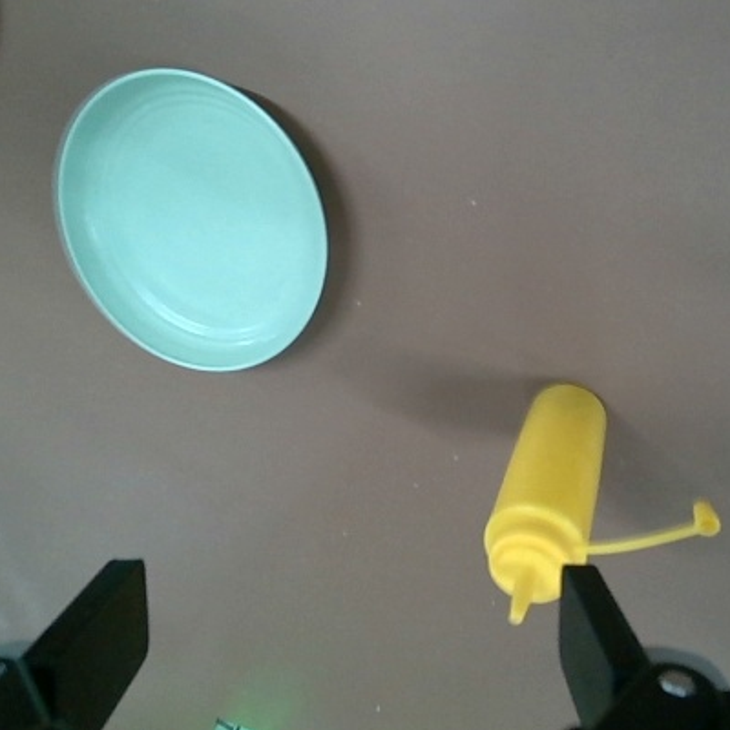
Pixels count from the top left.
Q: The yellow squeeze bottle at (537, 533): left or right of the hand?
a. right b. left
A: a.
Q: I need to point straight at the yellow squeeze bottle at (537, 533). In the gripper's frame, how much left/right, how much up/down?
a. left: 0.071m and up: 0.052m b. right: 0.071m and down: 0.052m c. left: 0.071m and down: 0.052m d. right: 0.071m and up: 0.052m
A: b.
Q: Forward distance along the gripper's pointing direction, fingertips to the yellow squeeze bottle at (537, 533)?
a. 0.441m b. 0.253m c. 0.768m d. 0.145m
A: d.
